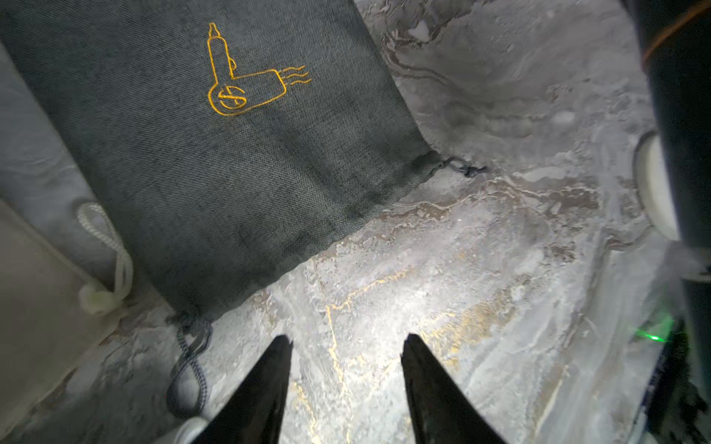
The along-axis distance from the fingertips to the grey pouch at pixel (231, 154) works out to 10.1 centimetres.
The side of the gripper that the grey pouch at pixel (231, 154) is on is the left.
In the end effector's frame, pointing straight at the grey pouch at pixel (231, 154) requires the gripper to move up.
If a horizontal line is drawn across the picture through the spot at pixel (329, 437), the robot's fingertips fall above it.
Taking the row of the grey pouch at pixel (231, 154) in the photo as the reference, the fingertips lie below it.
